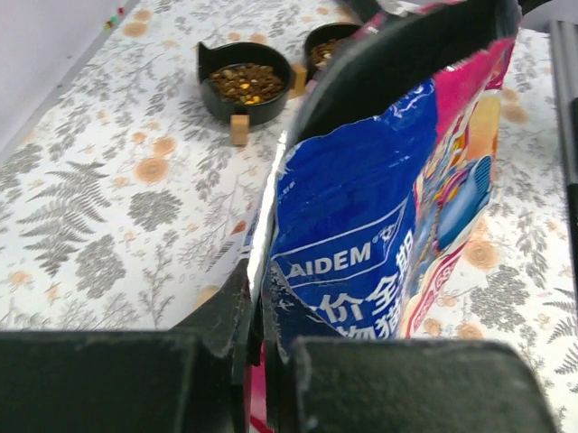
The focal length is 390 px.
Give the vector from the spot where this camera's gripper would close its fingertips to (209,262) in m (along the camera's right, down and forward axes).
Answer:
(-0.078, 0.032, 0.281)

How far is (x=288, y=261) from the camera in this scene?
0.14 meters

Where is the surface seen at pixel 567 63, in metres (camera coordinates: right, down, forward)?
(0.463, -0.255, 0.676)

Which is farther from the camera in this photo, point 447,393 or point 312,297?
point 312,297

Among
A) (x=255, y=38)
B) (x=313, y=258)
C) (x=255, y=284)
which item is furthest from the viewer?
(x=255, y=38)

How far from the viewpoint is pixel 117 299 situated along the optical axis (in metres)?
0.40

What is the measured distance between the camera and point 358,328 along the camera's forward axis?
156 mm

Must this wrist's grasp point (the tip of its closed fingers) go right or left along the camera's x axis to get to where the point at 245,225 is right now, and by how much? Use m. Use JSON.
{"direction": "left", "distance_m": 0.041}

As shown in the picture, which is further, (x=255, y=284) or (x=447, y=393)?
(x=255, y=284)

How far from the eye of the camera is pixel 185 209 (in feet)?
1.51

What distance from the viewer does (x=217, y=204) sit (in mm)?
469

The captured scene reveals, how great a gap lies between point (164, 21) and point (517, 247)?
2.056ft

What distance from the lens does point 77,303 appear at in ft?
1.28

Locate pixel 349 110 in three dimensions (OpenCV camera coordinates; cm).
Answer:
(2.3, -4.1, 15.3)

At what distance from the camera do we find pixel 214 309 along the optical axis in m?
0.09

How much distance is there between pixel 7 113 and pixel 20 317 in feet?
0.92

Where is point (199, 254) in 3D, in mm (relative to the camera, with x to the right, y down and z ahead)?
(-102, 43, 433)

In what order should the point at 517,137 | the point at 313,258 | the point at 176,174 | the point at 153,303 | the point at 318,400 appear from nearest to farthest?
the point at 318,400, the point at 313,258, the point at 153,303, the point at 176,174, the point at 517,137

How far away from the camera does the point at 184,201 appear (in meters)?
0.47

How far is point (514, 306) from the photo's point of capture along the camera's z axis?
1.451 feet

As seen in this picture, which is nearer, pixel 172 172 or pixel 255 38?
pixel 172 172

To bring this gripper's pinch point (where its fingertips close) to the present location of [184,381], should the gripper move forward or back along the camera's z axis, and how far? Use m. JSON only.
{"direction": "back", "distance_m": 0.114}

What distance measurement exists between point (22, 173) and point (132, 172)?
0.450ft

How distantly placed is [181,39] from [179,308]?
44.7cm

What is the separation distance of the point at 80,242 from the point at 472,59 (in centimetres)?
42.0

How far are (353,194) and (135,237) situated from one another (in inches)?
14.25

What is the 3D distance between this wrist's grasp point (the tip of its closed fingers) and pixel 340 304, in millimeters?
34
